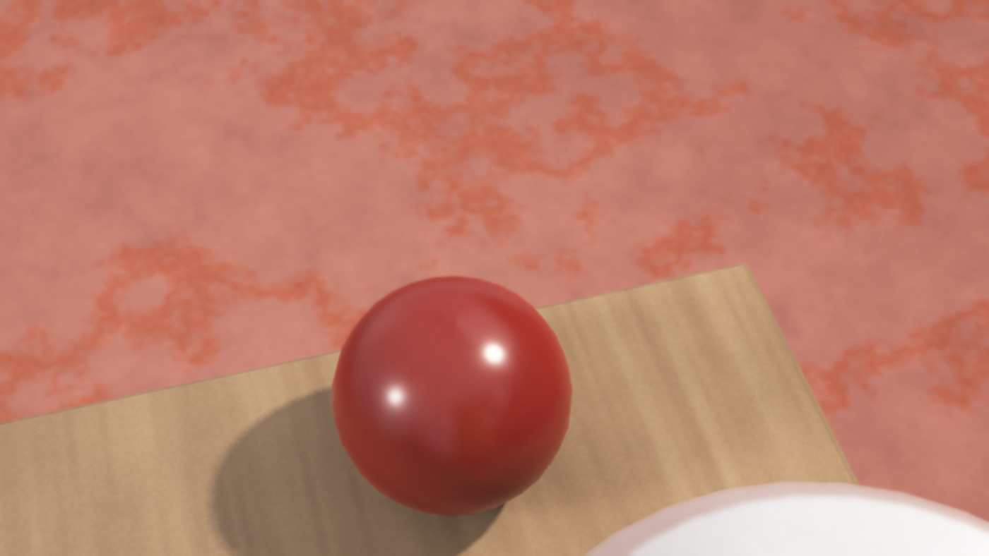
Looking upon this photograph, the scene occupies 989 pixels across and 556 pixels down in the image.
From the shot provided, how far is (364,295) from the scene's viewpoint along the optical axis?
130.8 cm

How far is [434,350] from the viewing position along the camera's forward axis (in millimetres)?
244

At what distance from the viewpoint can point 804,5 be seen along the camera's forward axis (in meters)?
1.566

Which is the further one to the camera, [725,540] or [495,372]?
[495,372]

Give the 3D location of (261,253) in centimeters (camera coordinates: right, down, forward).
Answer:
(-21.2, -2.2, 133.9)

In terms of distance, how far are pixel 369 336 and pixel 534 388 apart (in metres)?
0.029

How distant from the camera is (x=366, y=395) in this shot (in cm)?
24.7

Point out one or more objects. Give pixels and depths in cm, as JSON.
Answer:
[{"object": "ball", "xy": [452, 395], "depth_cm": 24.2}]

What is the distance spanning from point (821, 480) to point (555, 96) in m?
1.217

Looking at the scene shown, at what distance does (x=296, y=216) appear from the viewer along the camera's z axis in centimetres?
136.9

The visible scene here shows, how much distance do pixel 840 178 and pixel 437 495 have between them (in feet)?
3.969

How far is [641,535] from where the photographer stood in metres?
0.133

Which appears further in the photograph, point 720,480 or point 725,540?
point 720,480

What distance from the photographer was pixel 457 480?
24.7cm

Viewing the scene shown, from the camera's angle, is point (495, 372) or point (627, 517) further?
point (627, 517)

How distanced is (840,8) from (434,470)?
1408 mm

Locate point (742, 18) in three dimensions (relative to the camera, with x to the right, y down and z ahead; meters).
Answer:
(0.262, -0.274, 1.552)

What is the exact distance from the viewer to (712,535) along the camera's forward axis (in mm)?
131
